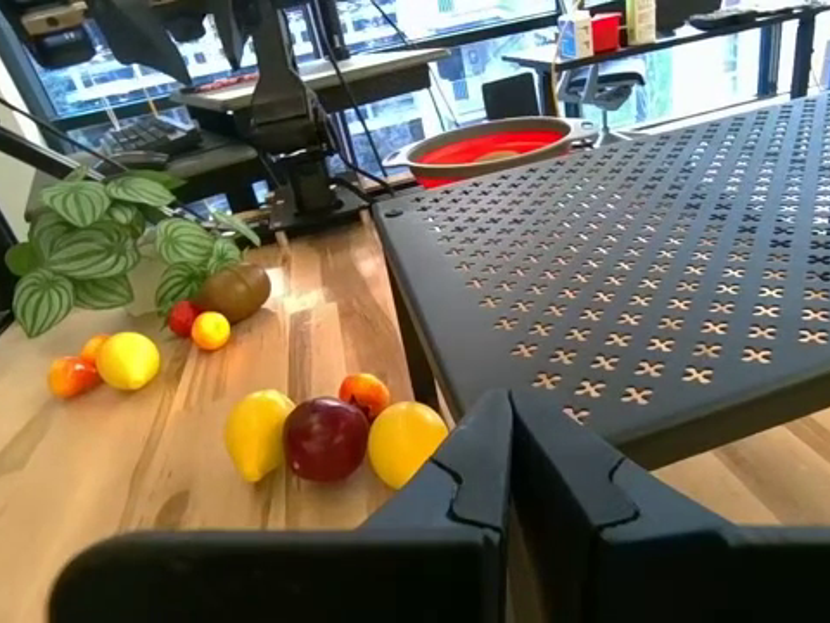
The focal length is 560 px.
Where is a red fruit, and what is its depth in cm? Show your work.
Pixel: (325, 423)
Endpoints: (325, 398), (325, 481)
Span in the image = 481 − 398 = 83 px
Physical span ≈ 4.5 cm
Distance = focal length × physical span ÷ span in the image = 560 × 4.5 ÷ 83 = 30.4 cm
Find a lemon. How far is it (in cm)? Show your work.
Pixel: (130, 352)
Endpoints: (128, 333), (128, 390)
Span in the image = 390 − 333 = 57 px
Physical span ≈ 4.7 cm
Distance = focal length × physical span ÷ span in the image = 560 × 4.7 ÷ 57 = 46.2 cm
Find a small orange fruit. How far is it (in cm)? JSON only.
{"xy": [211, 331], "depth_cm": 49.5}
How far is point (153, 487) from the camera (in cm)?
35.1
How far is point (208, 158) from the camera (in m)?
1.071
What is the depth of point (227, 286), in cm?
53.1
